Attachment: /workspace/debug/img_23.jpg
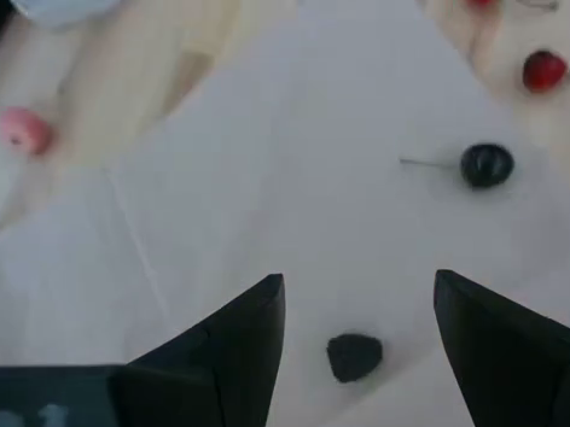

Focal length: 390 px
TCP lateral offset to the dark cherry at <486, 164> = right 7.1 cm
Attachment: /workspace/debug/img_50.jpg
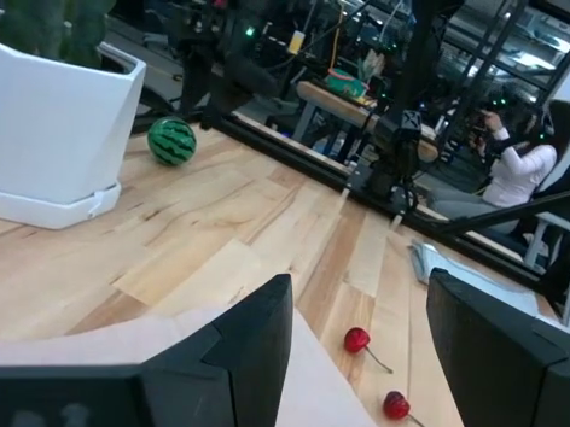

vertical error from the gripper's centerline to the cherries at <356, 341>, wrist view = down 16.9 cm
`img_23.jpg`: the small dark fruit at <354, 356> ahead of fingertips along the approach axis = 6.3 cm
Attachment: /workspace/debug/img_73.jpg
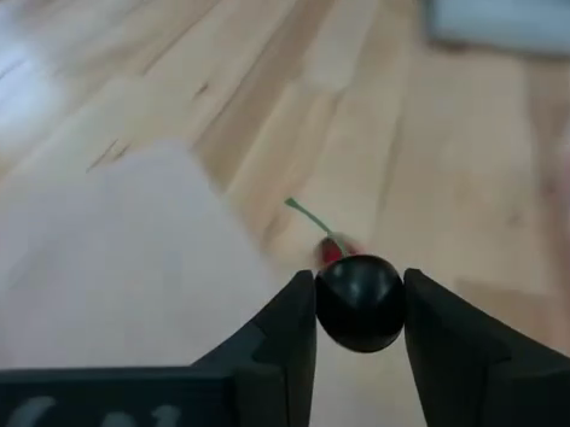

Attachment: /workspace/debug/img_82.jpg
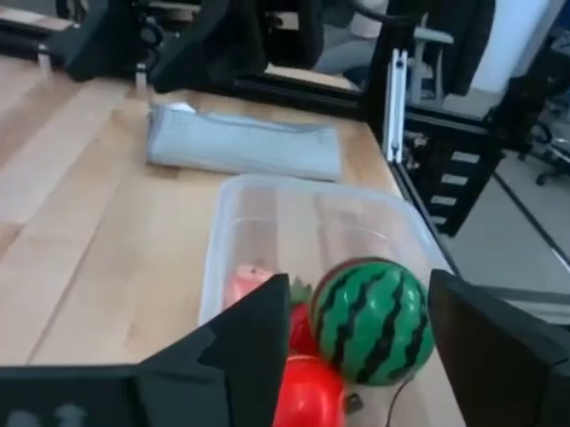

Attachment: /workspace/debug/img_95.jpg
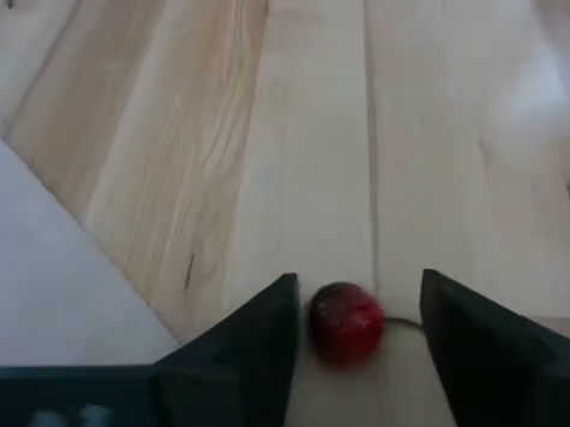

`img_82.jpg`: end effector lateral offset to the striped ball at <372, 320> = right 1.2 cm
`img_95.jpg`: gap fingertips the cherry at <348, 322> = 1.7 cm
